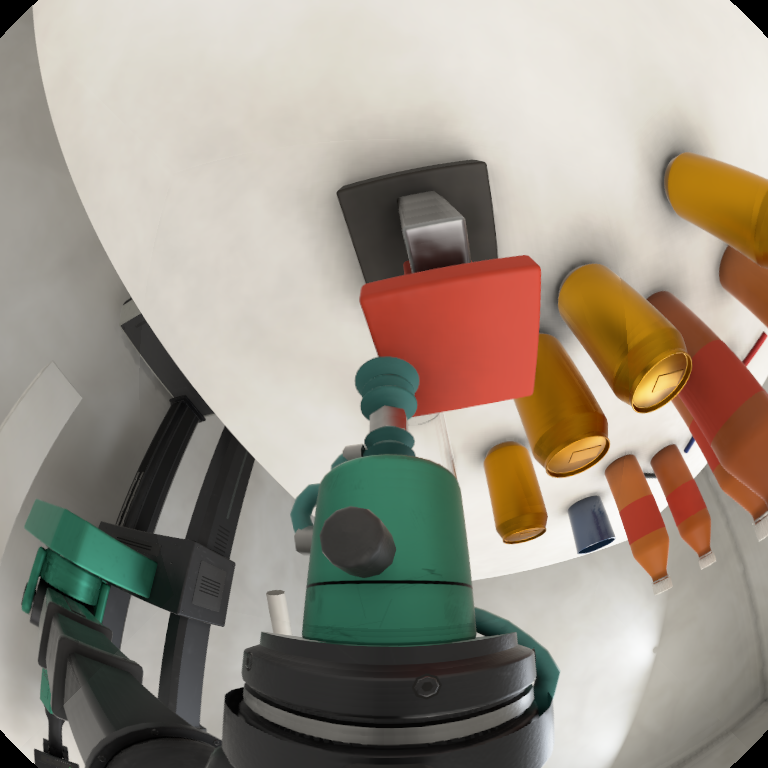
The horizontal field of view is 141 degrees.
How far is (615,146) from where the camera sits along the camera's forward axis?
134mm

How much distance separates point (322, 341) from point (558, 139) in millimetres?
247

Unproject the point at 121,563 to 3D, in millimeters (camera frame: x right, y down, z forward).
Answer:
(-517, 354, 384)

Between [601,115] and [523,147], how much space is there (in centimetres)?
7.4

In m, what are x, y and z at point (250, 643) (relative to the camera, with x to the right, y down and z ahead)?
(-0.665, 1.293, 1.069)

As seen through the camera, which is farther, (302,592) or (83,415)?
(302,592)

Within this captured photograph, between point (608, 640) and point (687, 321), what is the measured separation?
2.293 meters

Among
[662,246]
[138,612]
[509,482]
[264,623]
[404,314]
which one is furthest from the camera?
[264,623]

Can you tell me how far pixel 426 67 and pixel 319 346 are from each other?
0.233m

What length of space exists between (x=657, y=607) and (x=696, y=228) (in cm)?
248.3

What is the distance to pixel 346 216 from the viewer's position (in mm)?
166

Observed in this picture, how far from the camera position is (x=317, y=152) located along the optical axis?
15.9 cm

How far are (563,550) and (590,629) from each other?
1358mm

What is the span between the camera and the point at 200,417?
1.054m

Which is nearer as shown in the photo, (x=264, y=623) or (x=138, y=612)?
(x=138, y=612)

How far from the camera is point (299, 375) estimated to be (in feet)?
0.953

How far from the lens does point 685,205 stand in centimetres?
12.6

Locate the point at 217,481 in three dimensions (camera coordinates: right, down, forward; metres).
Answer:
(-0.412, 0.241, 0.670)

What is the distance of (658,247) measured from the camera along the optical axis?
181 millimetres

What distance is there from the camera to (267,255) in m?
0.208

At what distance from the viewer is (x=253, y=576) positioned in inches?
51.34

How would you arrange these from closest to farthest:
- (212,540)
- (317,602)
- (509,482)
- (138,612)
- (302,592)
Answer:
(317,602) < (509,482) < (212,540) < (138,612) < (302,592)

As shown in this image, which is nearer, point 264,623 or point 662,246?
point 662,246
